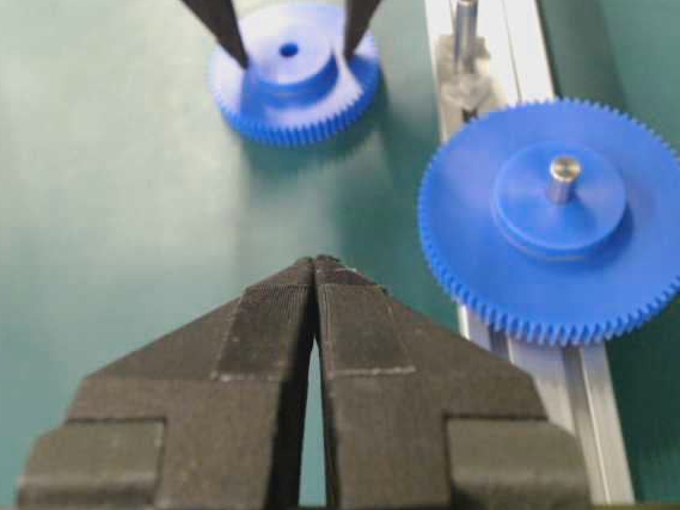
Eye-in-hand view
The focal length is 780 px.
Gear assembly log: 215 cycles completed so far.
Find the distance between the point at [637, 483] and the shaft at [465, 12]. about 0.222 m
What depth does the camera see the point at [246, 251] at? about 0.399 m
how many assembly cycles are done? 215 cycles have been completed.
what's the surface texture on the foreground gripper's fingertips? fine parallel ridges
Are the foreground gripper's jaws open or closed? closed
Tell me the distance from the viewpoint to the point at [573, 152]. about 0.333 m
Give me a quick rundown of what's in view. A large blue gear sits on a metal shaft mounted on a silver rail, with another metal shaft further up the rail. A smaller blue gear is at the top, between two dark fingers. Dark gripper jaws fill the foreground over a green surface.
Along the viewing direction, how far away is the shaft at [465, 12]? about 0.364 m
